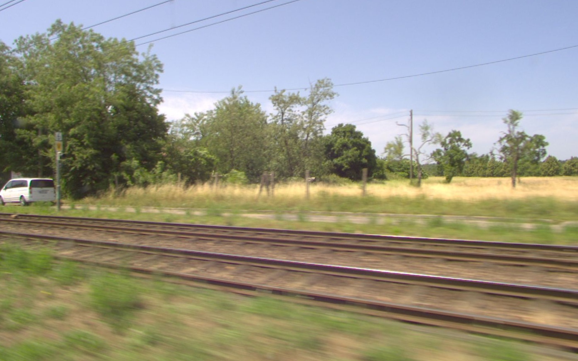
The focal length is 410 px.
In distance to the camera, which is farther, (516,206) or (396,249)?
(516,206)

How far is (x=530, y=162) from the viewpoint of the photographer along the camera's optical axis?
47.7 m

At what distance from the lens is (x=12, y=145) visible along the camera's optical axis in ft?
108

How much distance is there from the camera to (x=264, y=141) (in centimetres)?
5112

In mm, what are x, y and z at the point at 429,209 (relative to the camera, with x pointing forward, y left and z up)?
(17068, -5765, -1144)

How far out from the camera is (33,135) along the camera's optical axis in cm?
3206

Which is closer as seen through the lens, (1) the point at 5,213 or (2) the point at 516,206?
(2) the point at 516,206

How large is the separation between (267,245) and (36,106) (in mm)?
30799

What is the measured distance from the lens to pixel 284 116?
55666 millimetres

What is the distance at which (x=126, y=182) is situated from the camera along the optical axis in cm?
2965

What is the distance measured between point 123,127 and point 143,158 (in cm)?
291

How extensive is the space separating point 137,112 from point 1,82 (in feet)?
38.8

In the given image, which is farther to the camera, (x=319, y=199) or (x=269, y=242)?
(x=319, y=199)

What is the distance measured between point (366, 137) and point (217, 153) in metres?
38.6

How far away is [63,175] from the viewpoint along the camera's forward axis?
29043mm

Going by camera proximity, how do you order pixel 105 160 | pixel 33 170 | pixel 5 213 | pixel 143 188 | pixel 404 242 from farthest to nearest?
pixel 33 170, pixel 105 160, pixel 143 188, pixel 5 213, pixel 404 242

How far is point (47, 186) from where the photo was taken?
91.2ft

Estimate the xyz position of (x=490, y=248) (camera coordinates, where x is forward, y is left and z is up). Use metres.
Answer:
(8.36, -4.03, -1.31)

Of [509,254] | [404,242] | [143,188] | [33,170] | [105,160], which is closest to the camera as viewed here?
[509,254]

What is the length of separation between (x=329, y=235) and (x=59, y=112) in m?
27.3

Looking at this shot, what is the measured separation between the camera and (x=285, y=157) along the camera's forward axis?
50849 millimetres

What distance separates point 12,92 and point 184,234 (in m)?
33.9

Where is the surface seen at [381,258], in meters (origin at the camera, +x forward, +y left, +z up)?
(7.51, -1.68, -1.37)
